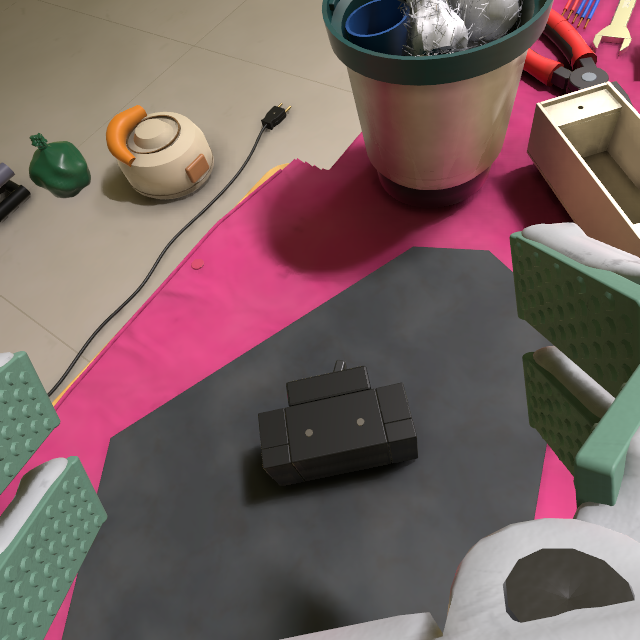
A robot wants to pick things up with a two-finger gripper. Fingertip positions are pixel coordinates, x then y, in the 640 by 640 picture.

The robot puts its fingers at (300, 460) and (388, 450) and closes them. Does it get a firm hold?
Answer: No

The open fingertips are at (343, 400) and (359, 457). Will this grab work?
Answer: No

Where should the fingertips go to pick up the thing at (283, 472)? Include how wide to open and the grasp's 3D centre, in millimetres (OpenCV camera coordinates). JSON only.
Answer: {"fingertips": [[314, 362], [379, 510]], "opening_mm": 85, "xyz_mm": [12, 55, 265]}

